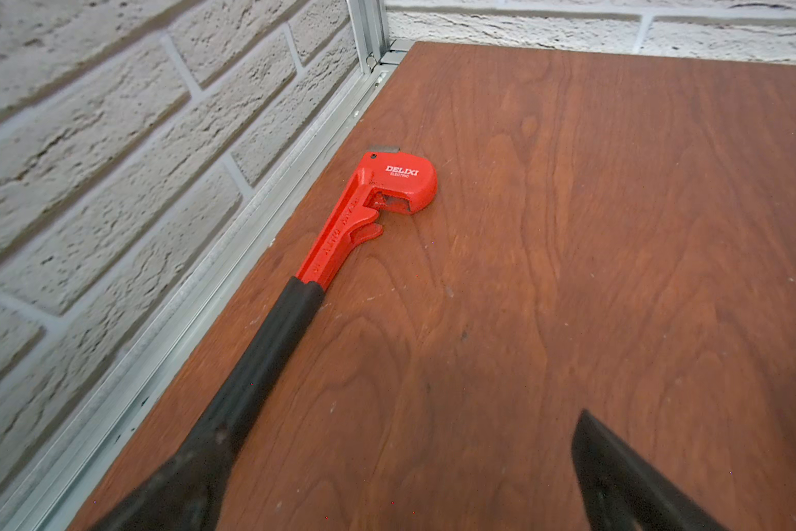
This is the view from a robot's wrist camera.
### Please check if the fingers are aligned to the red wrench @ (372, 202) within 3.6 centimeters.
Yes.

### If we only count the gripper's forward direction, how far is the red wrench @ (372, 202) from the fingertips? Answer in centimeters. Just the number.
16

